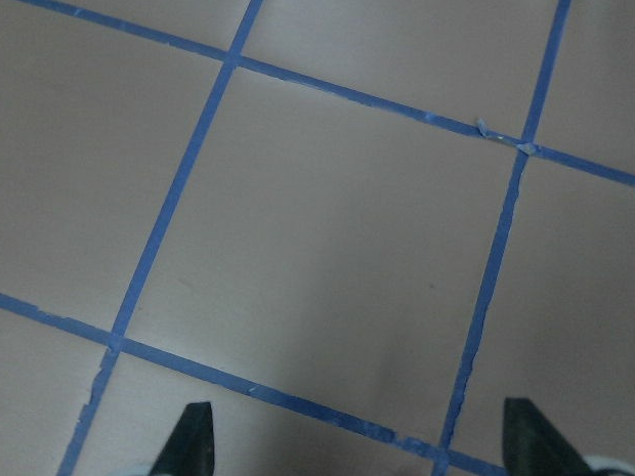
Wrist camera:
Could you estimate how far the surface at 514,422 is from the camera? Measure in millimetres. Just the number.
136
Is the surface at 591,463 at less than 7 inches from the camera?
No.
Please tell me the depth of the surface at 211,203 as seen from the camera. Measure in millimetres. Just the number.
365
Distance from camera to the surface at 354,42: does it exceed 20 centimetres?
Yes.
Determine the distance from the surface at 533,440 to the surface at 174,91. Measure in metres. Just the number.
0.358
